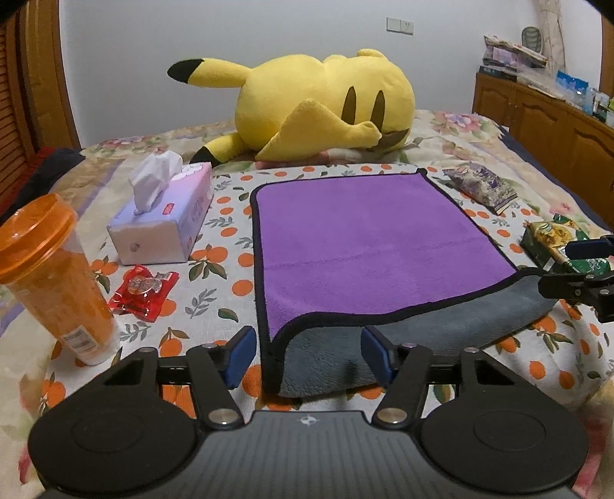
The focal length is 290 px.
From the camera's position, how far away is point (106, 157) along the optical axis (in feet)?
1.886

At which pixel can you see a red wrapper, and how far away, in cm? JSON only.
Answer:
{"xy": [144, 294], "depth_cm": 23.9}

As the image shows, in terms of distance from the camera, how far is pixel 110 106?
3.835 feet

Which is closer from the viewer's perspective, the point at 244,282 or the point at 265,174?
the point at 244,282

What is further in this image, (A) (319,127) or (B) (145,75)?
(B) (145,75)

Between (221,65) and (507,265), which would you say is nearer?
(507,265)

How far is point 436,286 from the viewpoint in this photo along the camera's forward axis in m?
0.263

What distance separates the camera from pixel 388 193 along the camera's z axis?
0.402m

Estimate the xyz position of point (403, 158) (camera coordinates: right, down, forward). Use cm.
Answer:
(21.1, -24.3, 58.8)

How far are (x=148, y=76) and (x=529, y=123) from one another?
2.105 m

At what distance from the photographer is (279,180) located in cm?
44.1

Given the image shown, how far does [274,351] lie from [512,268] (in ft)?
0.953

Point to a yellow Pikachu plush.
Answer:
(326, 108)

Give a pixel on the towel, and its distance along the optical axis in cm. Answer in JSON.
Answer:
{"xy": [368, 246], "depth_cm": 30.7}

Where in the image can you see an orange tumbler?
[50, 276]

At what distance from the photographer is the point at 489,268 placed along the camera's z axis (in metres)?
0.281

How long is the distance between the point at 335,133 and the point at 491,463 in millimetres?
507

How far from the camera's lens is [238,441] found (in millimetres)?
51

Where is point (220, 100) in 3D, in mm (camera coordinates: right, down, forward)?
(-498, -918, 1335)

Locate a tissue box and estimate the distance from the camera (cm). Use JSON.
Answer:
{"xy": [165, 219], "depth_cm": 25.8}

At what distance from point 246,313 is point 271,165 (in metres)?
0.363

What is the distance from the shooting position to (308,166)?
1.591 ft

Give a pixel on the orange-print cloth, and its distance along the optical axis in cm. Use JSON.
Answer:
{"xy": [226, 265], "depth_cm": 28.9}
